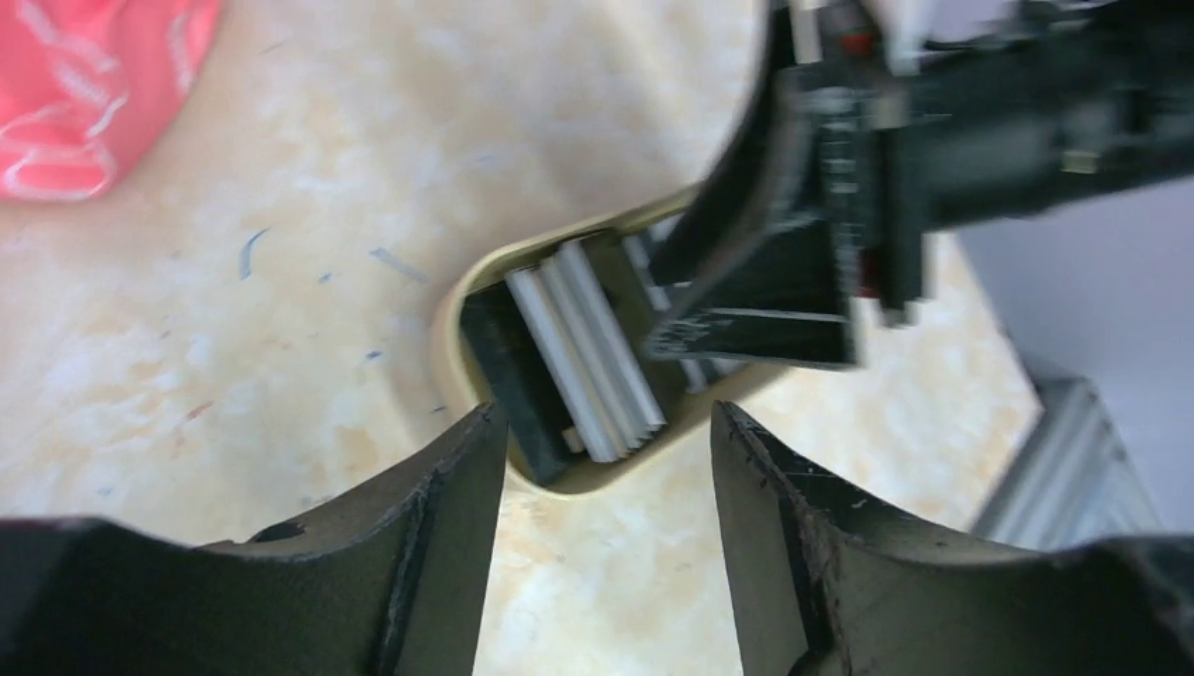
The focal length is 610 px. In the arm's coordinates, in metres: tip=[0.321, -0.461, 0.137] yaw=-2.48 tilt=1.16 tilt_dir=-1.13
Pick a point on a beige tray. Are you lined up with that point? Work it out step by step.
Beige tray: pixel (458, 376)
Spot straight below the gripper: (472, 445)
Gap right in the picture ≈ -0.014 m
Gap up in the picture ≈ 0.025 m
Picture right, in the arm's axes = (cos(yaw), sin(yaw)) = (cos(-2.48), sin(-2.48)) = (-0.789, -0.614)
Picture up, in the arm's axes = (-sin(yaw), cos(yaw)) = (0.614, -0.789)
Move = gap right · picture right + gap up · picture up = -0.014 · (-0.789, -0.614) + 0.025 · (0.614, -0.789) = (0.026, -0.011) m
Goal = tip + move = (0.321, -0.461) + (0.026, -0.011) = (0.347, -0.472) m
Length of the move = √(0.026² + (-0.011)²) = 0.028 m
Lined up (within 0.02 m)? 0.028 ≥ 0.02, so no
